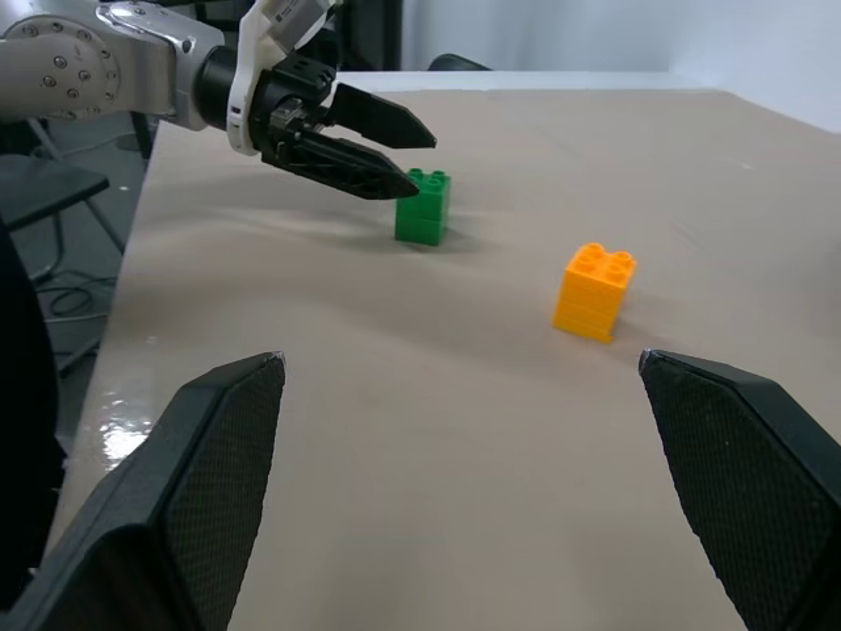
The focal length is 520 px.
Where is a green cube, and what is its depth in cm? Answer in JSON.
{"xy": [410, 229], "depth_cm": 33.6}
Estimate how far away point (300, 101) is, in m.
0.294
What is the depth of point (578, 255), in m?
0.262
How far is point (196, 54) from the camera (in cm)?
30.0
